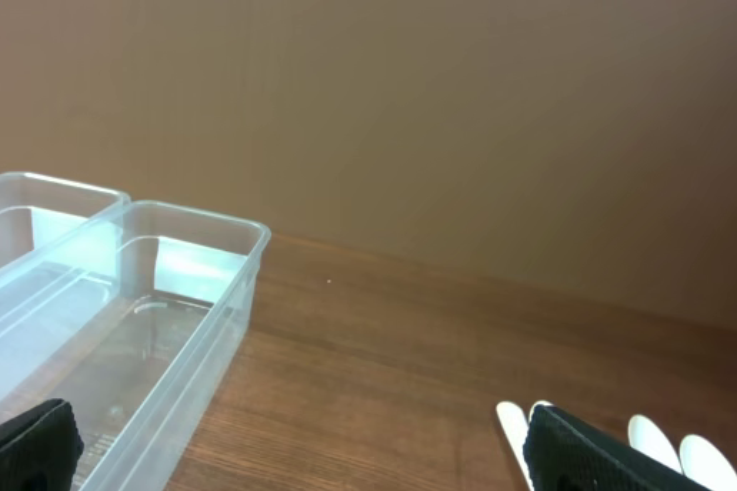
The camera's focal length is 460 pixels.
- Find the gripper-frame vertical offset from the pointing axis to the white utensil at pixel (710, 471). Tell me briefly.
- You'd move 210 millimeters down.
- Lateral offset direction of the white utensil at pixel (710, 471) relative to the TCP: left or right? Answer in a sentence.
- To center on the white utensil at pixel (710, 471), the arm must translate right.
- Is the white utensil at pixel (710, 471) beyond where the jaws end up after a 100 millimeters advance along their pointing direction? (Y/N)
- Y.
